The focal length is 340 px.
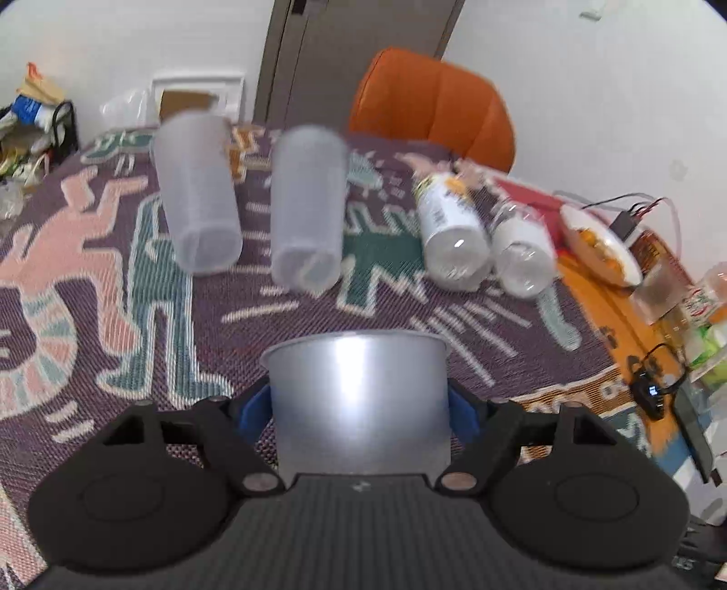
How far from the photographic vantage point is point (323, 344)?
10.9 centimetres

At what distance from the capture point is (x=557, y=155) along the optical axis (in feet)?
2.826

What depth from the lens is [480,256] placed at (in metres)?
0.284

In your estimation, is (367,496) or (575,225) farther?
(575,225)

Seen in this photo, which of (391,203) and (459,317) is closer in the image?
(459,317)

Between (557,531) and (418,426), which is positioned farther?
(418,426)

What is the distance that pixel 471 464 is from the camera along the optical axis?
65 millimetres

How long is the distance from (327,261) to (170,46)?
1.566 meters

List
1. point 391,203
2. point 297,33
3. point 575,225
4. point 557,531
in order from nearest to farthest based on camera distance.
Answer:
point 557,531
point 391,203
point 575,225
point 297,33

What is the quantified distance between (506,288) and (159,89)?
1.628 m

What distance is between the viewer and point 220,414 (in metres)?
0.089

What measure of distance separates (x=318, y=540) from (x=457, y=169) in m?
0.531

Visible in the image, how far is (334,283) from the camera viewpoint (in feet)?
0.837

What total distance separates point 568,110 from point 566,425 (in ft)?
3.668

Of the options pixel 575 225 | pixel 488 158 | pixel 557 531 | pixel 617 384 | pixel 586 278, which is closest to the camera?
pixel 557 531

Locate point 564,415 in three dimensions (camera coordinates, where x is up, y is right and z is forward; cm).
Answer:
(-3.3, 6.0, 8.2)

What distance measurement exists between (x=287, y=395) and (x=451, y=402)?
2.47 inches

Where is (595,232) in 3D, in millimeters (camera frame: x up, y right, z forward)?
(132, 432, 502)

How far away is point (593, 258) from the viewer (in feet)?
1.403

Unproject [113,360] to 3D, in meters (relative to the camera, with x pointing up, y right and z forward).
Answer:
(-0.037, -0.162, 0.176)

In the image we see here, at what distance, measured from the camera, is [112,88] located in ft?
3.306

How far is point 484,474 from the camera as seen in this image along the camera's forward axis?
0.202 ft

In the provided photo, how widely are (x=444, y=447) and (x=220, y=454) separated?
81mm
